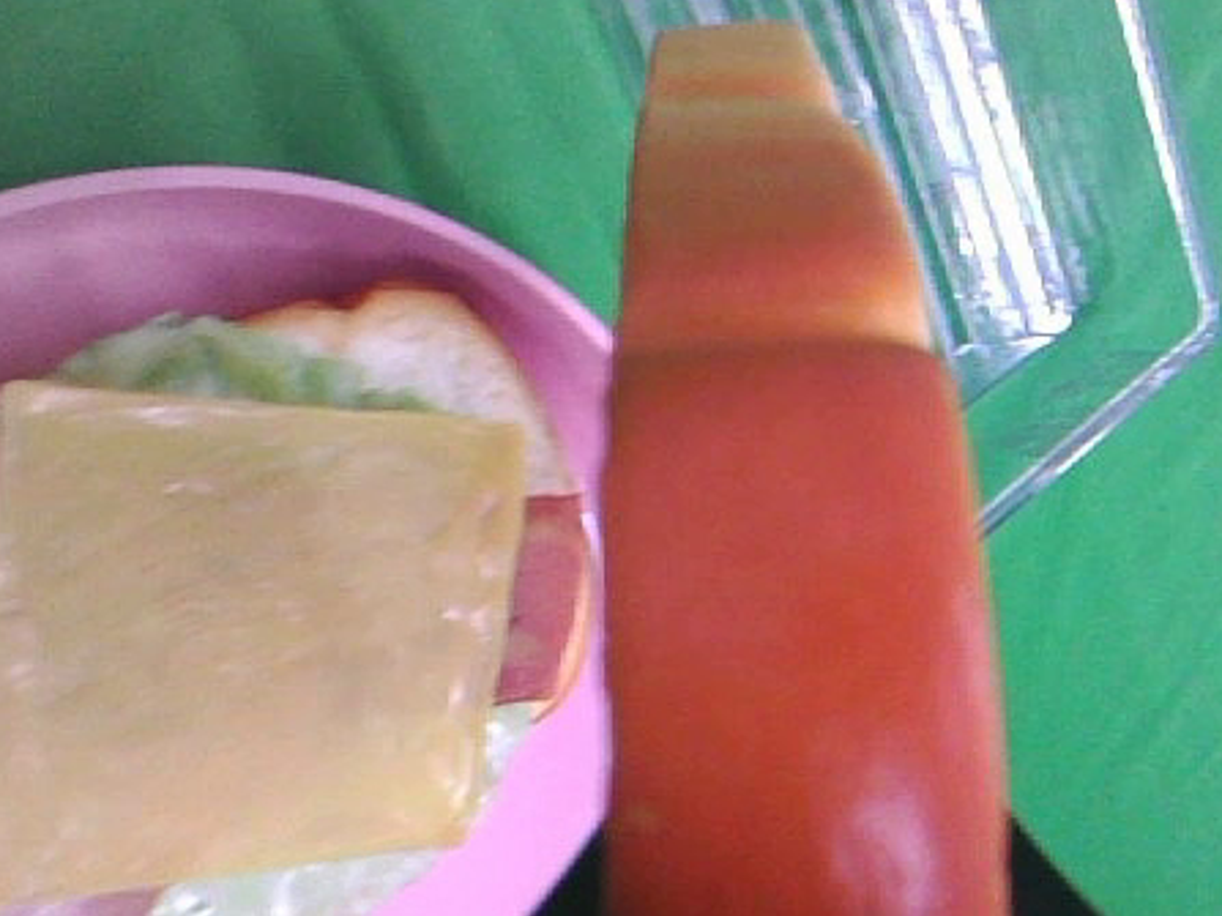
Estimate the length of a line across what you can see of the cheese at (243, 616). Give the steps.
Real size ≈ 8.1 cm
Endpoints: (223, 874), (260, 405)
Size in the image = √((260 − 223)² + (874 − 405)²) = 470 px
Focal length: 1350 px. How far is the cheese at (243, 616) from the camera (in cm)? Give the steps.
Distance from the camera = focal length × real size / size in the image = 1350 × 8.1 / 470 = 23.3 cm
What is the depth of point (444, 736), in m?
0.254
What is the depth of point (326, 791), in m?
0.242
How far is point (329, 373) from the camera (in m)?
0.245
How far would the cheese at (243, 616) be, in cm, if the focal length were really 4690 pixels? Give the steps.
Distance from the camera = focal length × real size / size in the image = 4690 × 8.1 / 470 = 80.8 cm
